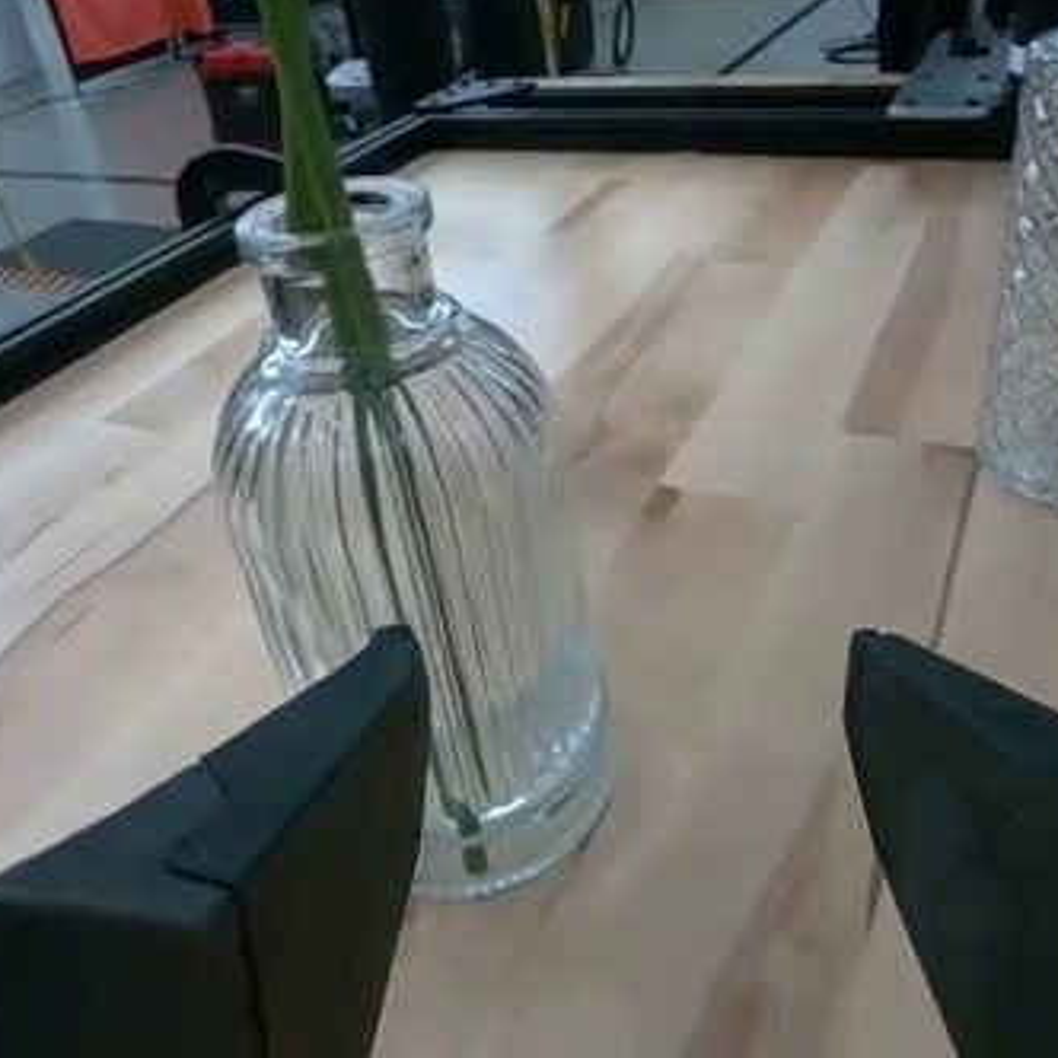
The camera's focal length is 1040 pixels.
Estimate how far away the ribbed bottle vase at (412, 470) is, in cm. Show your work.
Actual size ≈ 5.8 cm
Edge pixels: (222, 507), (554, 444)
Size in the image = √((554 − 222)² + (507 − 444)²) = 338 px
Depth = focal length × actual size / size in the image = 1040 × 5.8 / 338 = 17.8 cm
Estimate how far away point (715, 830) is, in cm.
20.7
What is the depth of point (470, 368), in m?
0.170
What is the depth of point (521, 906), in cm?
19.7
